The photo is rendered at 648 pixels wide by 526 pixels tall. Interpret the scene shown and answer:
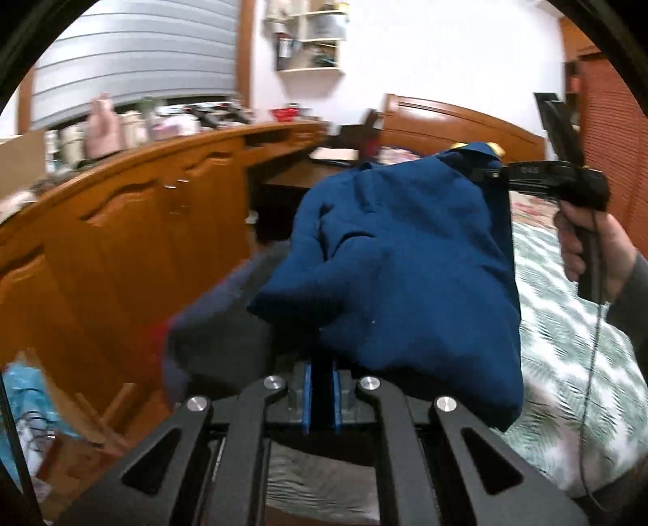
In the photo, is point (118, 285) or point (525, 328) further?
point (118, 285)

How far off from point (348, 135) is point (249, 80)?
85.7 centimetres

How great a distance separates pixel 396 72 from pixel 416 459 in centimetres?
223.6

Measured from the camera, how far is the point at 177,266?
2.505 feet

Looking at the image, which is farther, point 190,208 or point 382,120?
point 382,120

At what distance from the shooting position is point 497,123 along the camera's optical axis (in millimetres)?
1363

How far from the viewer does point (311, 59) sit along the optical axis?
1.444 meters

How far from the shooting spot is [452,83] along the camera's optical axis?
1365mm

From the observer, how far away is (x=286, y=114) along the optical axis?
5.022 feet

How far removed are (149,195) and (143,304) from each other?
334 millimetres

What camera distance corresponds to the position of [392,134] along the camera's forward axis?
66.20 inches

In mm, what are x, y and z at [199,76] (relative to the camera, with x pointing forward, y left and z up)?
(980, 709, 1114)

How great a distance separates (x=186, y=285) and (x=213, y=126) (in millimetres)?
690

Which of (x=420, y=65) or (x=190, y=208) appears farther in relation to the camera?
(x=420, y=65)

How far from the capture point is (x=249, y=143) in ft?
3.647

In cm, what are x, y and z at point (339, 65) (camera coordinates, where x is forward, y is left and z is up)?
(142.9, -13.2, 155.7)

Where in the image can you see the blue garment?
(405,275)

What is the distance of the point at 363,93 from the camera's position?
1.657 metres
